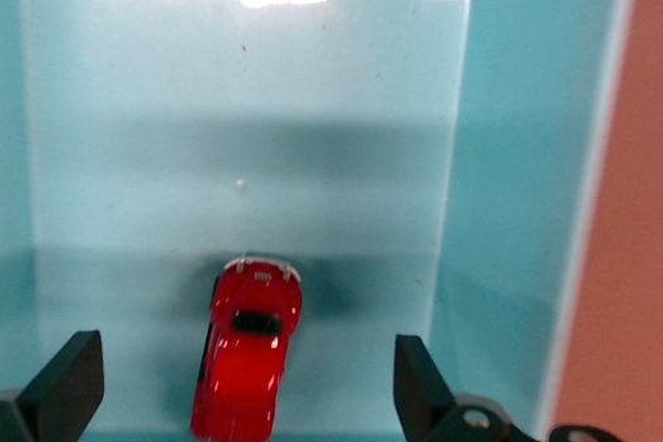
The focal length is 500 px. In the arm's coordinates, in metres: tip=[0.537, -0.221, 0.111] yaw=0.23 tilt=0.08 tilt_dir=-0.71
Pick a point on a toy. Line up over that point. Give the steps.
Toy: pixel (255, 298)
Going straight down, the gripper lands at: (253, 239)
Error right in the image ~ 0.000 m
Error up in the image ~ -0.016 m
Image right, in the arm's axes = (cos(yaw), sin(yaw)) = (cos(0.23), sin(0.23)) = (0.974, 0.228)
Image up, in the arm's axes = (-sin(yaw), cos(yaw)) = (-0.228, 0.974)
Move = error right * image right + error up * image up = 0.000 * (0.974, 0.228) + (-0.016) * (-0.228, 0.974) = (0.004, -0.016) m
Goal = tip + move = (0.537, -0.221) + (0.004, -0.016) = (0.541, -0.237) m
Distance to move = sqrt(0.004**2 + (-0.016)**2) = 0.016 m
Lined up before moving (within 0.02 m)? 0.016 < 0.02, so yes
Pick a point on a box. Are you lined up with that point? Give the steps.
Box: pixel (156, 68)
Going straight down, the gripper lands at: (253, 239)
Error right in the image ~ -0.046 m
Error up in the image ~ 0.092 m
Image right, in the arm's axes = (cos(yaw), sin(yaw)) = (cos(0.23), sin(0.23)) = (0.974, 0.228)
Image up, in the arm's axes = (-sin(yaw), cos(yaw)) = (-0.228, 0.974)
Move = error right * image right + error up * image up = -0.046 * (0.974, 0.228) + 0.092 * (-0.228, 0.974) = (-0.066, 0.079) m
Goal = tip + move = (0.537, -0.221) + (-0.066, 0.079) = (0.471, -0.142) m
Distance to move = sqrt((-0.066)**2 + 0.079**2) = 0.103 m
Lined up (within 0.02 m)? 0.103 >= 0.02, so no
